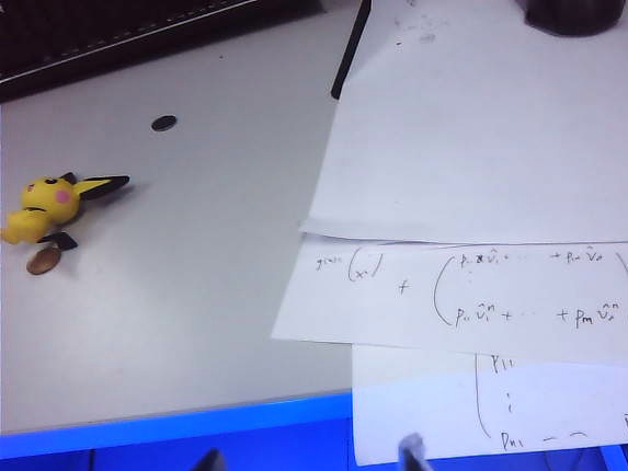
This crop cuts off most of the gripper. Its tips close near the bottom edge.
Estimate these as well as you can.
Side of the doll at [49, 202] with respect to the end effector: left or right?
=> left
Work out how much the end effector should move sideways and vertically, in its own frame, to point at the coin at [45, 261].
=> The gripper should go 18.0 cm to the left and 7.4 cm down.
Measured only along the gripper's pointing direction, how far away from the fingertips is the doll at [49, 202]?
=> Looks like 21.0 cm.
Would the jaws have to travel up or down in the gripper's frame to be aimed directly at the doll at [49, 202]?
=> The gripper should go down.
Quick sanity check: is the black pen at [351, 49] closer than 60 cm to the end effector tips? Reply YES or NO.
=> YES
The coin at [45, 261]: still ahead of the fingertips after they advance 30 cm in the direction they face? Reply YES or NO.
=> NO
